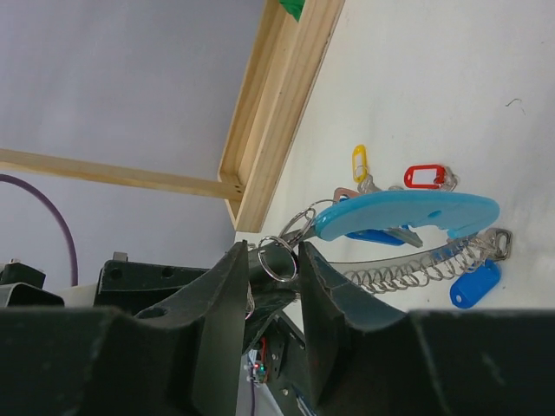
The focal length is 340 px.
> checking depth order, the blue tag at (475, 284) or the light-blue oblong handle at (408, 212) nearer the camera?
The light-blue oblong handle
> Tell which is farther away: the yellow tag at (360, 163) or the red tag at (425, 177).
The yellow tag
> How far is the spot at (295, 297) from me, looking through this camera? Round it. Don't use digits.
Nineteen centimetres
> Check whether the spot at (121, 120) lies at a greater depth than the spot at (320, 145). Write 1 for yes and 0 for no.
1
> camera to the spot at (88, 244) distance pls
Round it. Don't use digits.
Seventy-four centimetres
